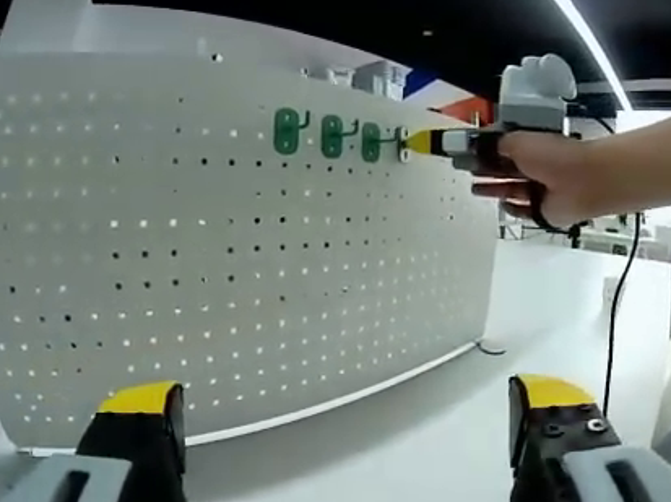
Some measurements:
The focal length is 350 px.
the depth at the white table at pixel x=369, y=478? Use a full sentence.
The white table at pixel x=369, y=478 appears at a camera distance of 27.7 cm.
does point x=439, y=312 exceed 64 cm in distance from the camera
No
distance camera point x=476, y=4
Use a full sentence.
The picture puts point x=476, y=4 at a depth of 235.0 cm.
Can you tell how far point x=475, y=333 is from the camera? Use a full sentence.
The camera sees point x=475, y=333 at a depth of 56.3 cm.
If you measured straight from point x=545, y=41 to the white table at pixel x=369, y=478 with a ruler, what would you get? Use a full sentence.
Point x=545, y=41 and the white table at pixel x=369, y=478 sit about 419.4 cm from each other.
